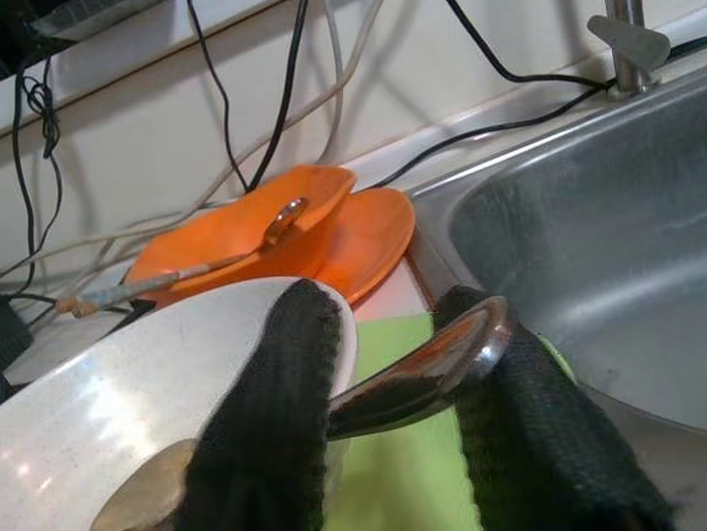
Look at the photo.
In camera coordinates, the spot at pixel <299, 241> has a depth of 12 in.
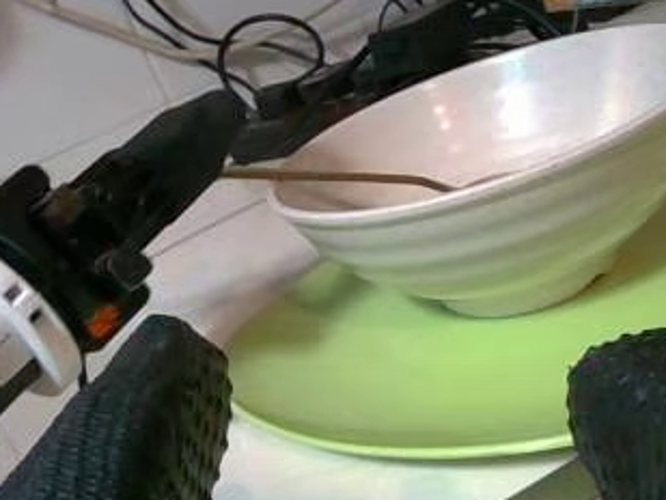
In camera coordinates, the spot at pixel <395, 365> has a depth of 12 in.
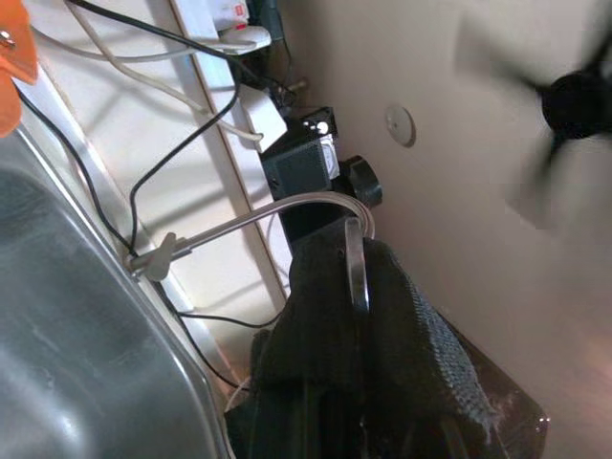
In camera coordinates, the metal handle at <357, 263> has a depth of 3 in.
